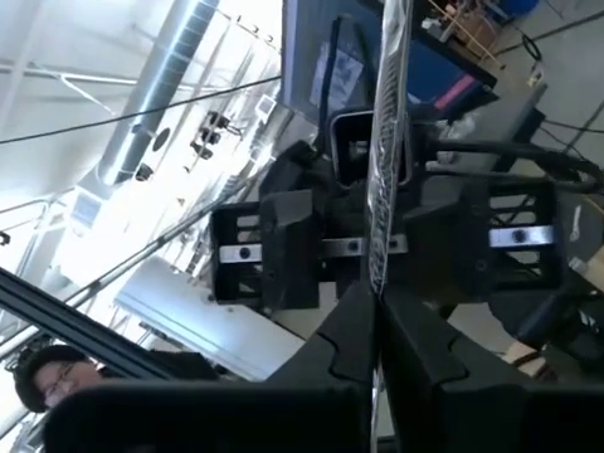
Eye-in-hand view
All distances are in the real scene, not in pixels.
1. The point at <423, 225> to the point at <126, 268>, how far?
14.8ft
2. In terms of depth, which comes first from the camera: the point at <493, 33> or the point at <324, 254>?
the point at <324, 254>
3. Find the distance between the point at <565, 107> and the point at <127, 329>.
14.3ft
